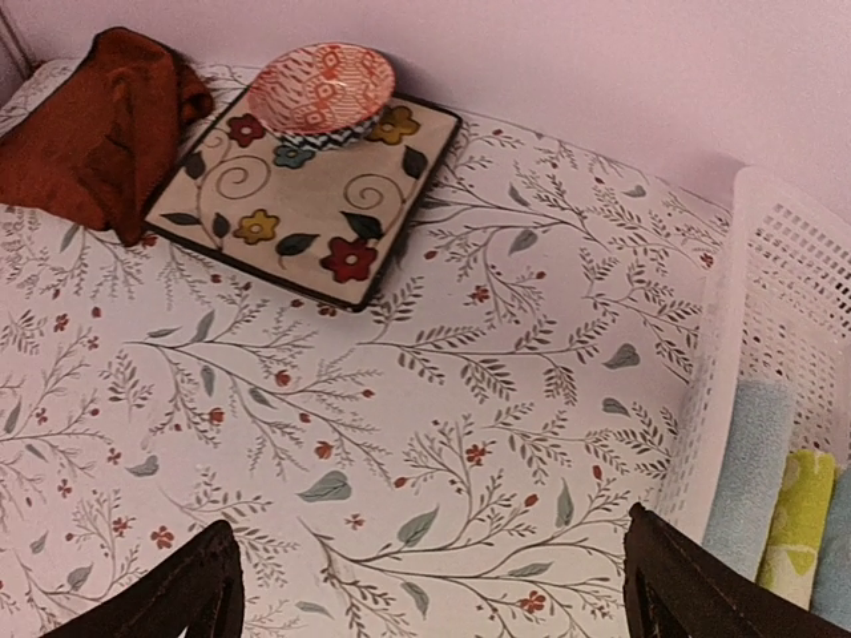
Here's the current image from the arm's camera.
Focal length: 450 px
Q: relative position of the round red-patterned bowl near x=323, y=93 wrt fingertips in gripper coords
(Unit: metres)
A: left: 0.093, then up: 0.112, then forward: 0.352
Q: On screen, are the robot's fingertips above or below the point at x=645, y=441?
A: Below.
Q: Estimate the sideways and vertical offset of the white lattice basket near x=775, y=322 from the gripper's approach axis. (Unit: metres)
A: right: 0.318, then down: 0.059
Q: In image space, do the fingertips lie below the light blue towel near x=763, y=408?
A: Yes.
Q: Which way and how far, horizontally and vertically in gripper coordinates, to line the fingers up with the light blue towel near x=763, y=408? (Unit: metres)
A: right: 0.214, then down: 0.065
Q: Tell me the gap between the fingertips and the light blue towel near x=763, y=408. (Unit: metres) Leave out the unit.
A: 0.254
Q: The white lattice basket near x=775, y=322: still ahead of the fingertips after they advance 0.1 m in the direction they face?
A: Yes.
